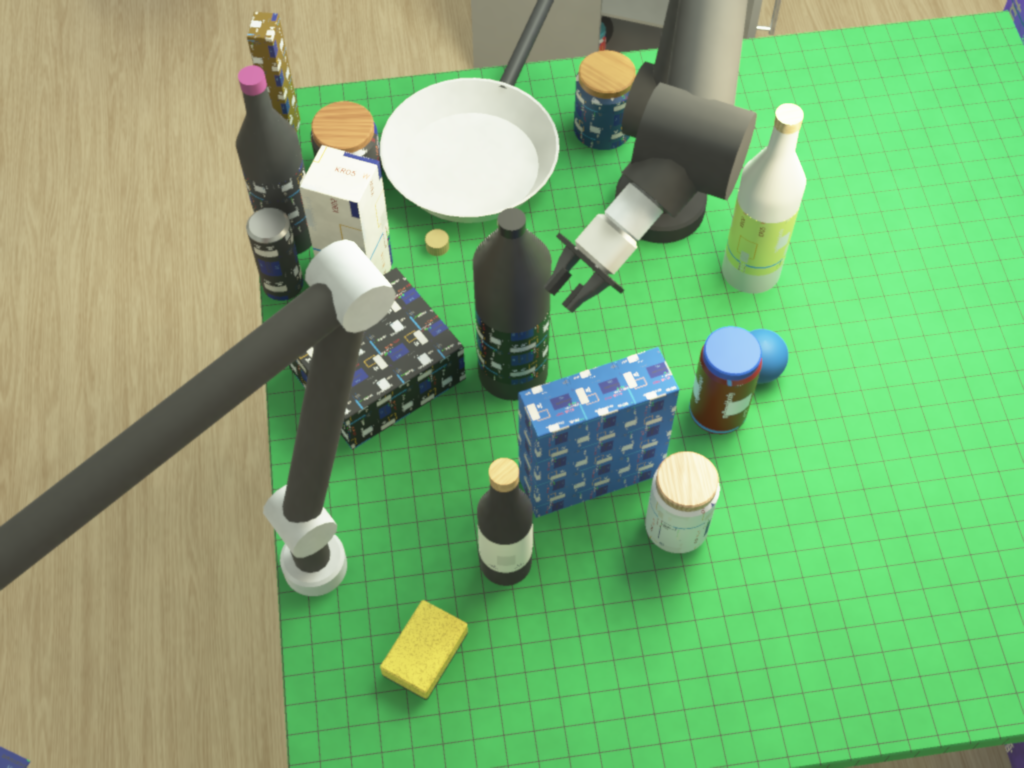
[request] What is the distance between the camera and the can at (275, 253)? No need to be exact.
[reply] The can at (275, 253) sits about 1.7 m away.
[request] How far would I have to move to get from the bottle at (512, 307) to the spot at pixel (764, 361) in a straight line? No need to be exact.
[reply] I get 0.3 m.
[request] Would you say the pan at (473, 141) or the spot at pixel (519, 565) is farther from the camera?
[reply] Looks like the pan at (473, 141).
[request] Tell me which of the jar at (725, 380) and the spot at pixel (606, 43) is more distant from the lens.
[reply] The farther one is the spot at pixel (606, 43).
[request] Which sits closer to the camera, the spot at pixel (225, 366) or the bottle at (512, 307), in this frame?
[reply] The spot at pixel (225, 366) is nearer the lens.
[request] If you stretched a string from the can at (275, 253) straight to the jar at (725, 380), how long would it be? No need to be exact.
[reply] Just about 0.6 m.
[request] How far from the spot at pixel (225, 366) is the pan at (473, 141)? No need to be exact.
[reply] 0.8 m or so.
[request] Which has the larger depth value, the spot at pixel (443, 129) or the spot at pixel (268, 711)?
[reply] The spot at pixel (268, 711) is the more distant one.
